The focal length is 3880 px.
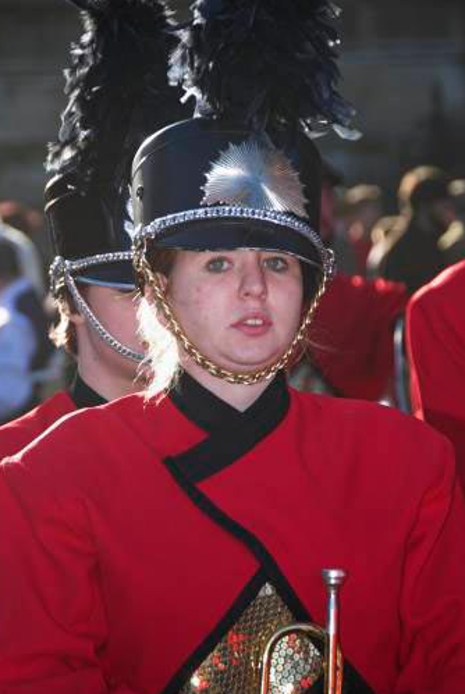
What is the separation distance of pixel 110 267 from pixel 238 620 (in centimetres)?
218

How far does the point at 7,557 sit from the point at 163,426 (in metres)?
0.45

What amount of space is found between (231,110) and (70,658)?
1.08 meters

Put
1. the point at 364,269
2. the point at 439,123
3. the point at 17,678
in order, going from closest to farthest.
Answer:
the point at 17,678
the point at 364,269
the point at 439,123

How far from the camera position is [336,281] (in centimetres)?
1329

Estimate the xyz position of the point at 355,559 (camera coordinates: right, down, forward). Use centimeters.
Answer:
(21, 36, 647)

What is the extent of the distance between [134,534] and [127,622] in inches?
5.9

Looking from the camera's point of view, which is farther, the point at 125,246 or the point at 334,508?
the point at 125,246

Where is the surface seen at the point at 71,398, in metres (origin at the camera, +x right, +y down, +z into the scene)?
(-0.34, 0.11, 8.25)

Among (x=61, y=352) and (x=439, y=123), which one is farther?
(x=439, y=123)

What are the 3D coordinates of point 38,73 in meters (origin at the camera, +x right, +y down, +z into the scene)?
(-2.99, -4.22, 59.67)

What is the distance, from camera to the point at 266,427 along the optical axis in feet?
21.7

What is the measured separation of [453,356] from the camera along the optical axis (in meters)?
9.27

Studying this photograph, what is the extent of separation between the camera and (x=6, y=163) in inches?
2139

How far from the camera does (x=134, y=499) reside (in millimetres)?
6416

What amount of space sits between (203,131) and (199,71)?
0.11 meters

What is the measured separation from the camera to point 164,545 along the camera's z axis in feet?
20.9

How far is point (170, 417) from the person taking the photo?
21.8 ft

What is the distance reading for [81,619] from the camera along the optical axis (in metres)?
6.27

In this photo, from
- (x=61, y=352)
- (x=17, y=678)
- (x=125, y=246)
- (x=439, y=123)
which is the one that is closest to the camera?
(x=17, y=678)

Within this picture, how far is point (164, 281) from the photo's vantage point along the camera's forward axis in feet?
22.2

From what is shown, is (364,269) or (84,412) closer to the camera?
(84,412)

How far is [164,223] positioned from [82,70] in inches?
74.2
